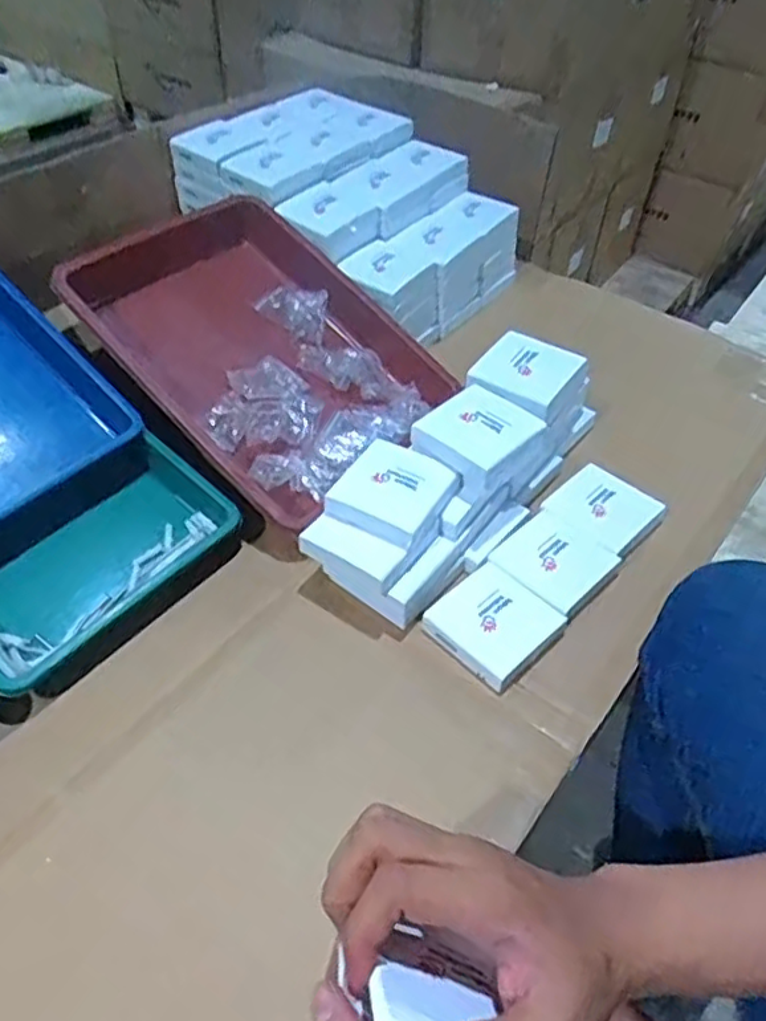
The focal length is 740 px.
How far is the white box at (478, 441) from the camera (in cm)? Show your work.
Opposite edges: (437, 407), (518, 473)
Actual size ≈ 9.2 cm
Size in the image = √((518 − 437)² + (473 − 407)²) = 104 px
Depth = focal length × actual size / size in the image = 740 × 9.2 / 104 = 65.5 cm
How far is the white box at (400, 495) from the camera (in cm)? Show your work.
Opposite edges: (346, 470), (440, 515)
Actual size ≈ 8.8 cm
Size in the image = √((440 − 346)² + (515 − 470)²) = 104 px
Depth = focal length × actual size / size in the image = 740 × 8.8 / 104 = 62.6 cm
